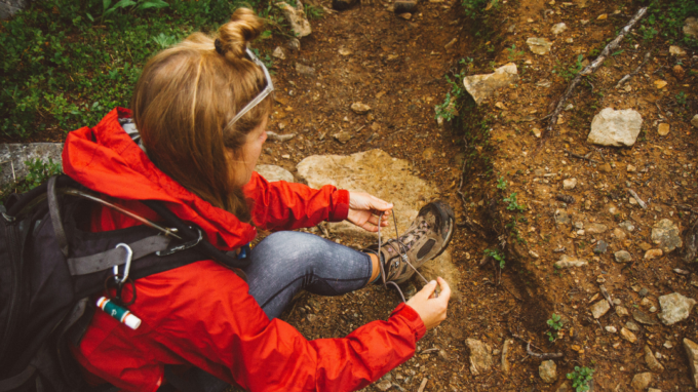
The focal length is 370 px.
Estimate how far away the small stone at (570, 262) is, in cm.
279.5
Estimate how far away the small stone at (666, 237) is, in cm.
271.9
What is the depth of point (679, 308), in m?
2.488
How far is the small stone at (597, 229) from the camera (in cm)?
287.1
